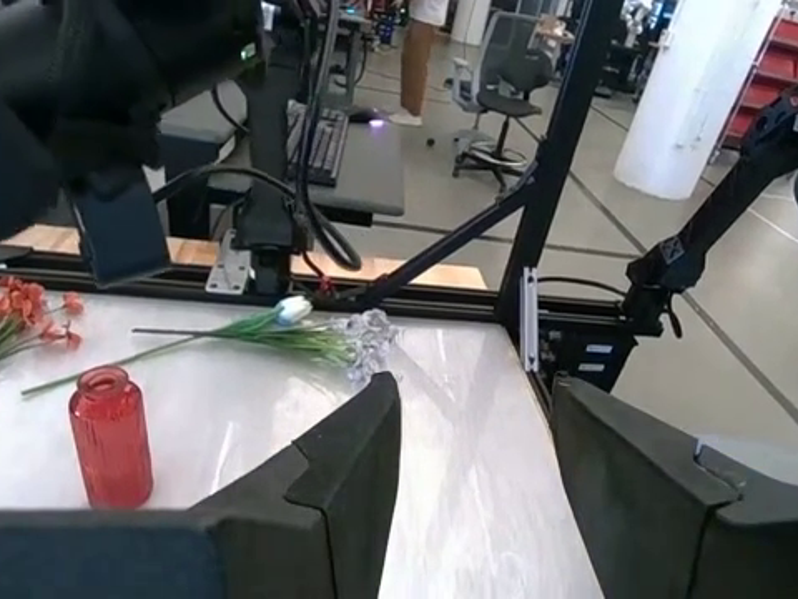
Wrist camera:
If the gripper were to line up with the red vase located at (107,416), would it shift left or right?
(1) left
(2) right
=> (1) left
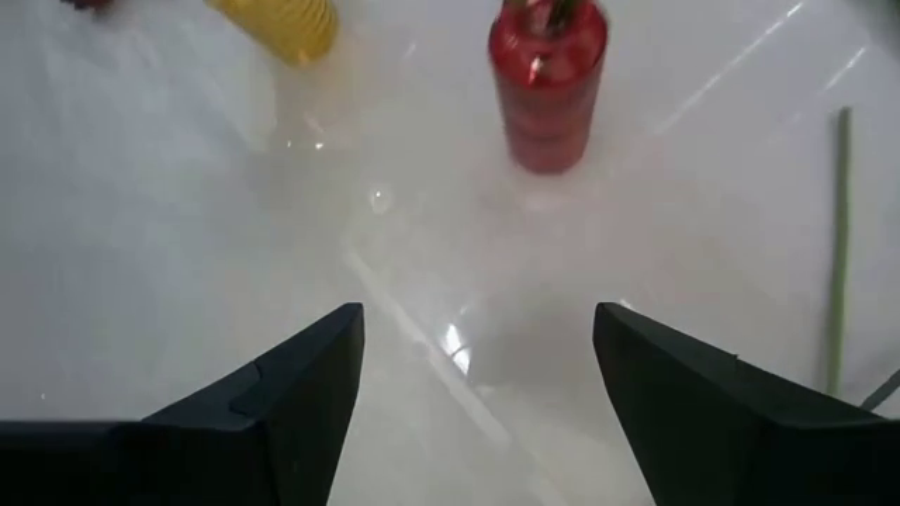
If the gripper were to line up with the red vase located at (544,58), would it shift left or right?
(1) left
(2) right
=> (2) right
